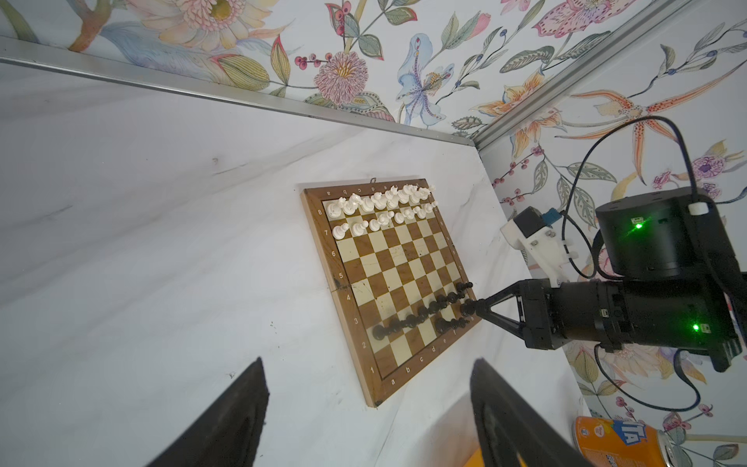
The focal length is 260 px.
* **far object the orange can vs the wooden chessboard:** the orange can
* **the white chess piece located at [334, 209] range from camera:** 32.2 cm
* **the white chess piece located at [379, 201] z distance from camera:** 36.9 cm
